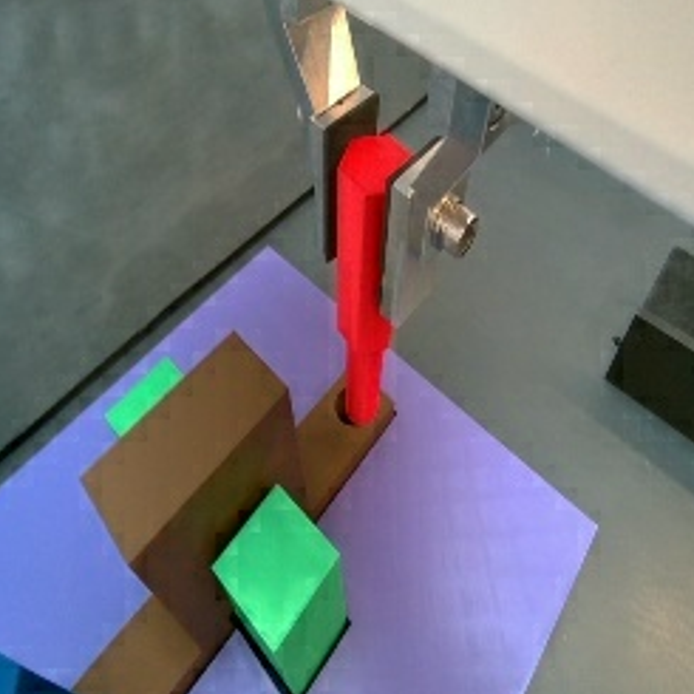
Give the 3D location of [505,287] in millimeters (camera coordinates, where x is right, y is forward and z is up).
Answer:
(126, 353, 35)

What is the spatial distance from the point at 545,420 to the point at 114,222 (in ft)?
1.067

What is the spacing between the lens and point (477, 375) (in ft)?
1.024

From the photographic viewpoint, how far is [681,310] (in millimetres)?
313

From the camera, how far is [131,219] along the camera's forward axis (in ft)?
1.104

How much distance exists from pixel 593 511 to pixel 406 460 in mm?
125

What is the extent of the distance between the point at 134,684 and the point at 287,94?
14.35 inches

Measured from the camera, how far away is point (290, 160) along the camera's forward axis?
0.408 meters

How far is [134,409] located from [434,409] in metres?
0.144

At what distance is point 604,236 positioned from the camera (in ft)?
1.243

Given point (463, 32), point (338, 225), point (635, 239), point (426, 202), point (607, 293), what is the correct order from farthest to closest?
point (635, 239) → point (607, 293) → point (338, 225) → point (426, 202) → point (463, 32)

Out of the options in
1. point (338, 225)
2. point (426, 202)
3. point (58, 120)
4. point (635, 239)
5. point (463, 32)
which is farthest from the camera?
point (635, 239)

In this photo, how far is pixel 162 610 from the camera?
18.0 cm

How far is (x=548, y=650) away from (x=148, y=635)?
19.1cm

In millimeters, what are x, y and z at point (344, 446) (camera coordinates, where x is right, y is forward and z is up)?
(-1, 214, -36)

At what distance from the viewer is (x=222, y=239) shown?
37.3 centimetres

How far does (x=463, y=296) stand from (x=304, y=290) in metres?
0.137

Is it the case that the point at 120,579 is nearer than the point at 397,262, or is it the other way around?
the point at 397,262

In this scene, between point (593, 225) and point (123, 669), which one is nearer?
point (123, 669)

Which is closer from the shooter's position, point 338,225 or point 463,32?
point 463,32

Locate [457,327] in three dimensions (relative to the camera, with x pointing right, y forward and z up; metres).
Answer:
(0.083, 0.335, 0.011)

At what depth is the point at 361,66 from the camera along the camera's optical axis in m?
0.451

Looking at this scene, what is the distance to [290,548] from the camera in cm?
14.5
